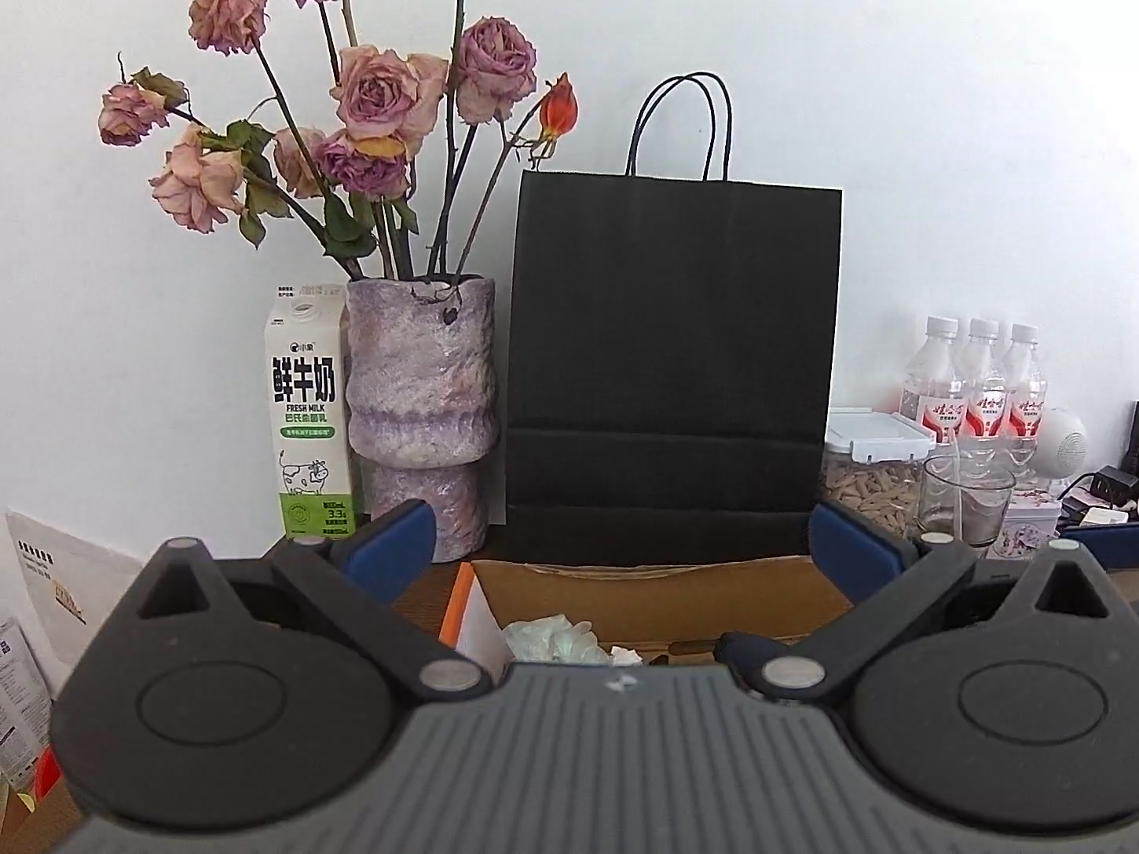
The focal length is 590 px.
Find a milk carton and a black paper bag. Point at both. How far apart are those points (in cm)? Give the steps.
Milk carton: pixel (307, 348), depth: about 44.9 cm
Black paper bag: pixel (674, 313), depth: about 44.4 cm
Difference in the image plane: about 30.8 cm
Depth difference = 44.9 - 44.4 = 0.5 cm
Distance = sqrt(difference in the image plane^2 + depth difference^2) = sqrt(30.8^2 + 0.5^2) = 30.8 cm
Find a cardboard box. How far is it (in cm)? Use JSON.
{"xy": [657, 611], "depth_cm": 36.2}
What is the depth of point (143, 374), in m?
0.540
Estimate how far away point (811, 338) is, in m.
0.437
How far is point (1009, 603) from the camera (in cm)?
6.6
